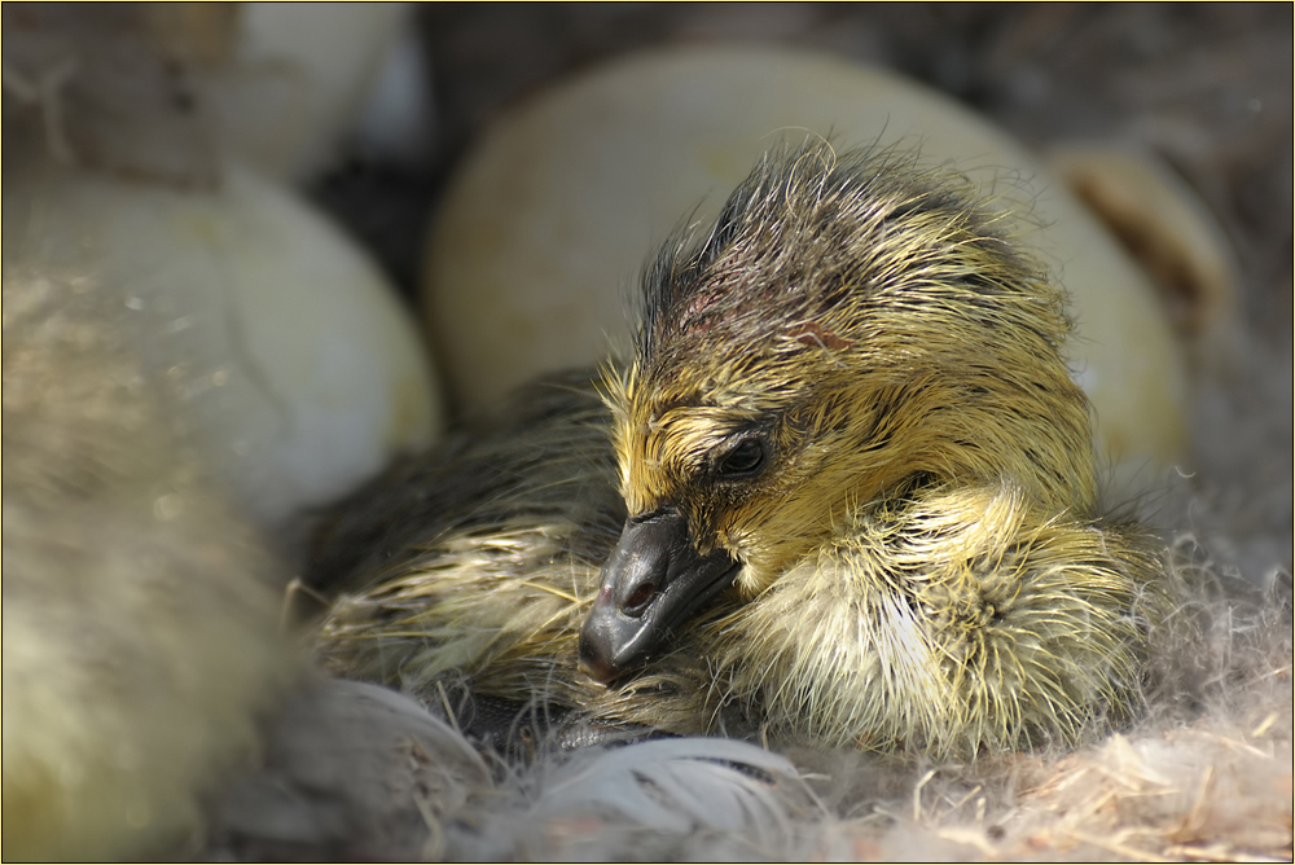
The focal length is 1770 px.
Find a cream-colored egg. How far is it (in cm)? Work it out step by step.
Position in the image: (683, 161)
Opposite edges: (455, 187), (1144, 275)
Size in the image = sqrt((1144 - 455)^2 + (275 - 187)^2) = 695 px
Physical size: about 7.8 cm
Depth = focal length * physical size / size in the image = 1770 * 7.8 / 695 = 19.9 cm
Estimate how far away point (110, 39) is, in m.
0.189
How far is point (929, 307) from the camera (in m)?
0.139
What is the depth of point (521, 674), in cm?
15.4
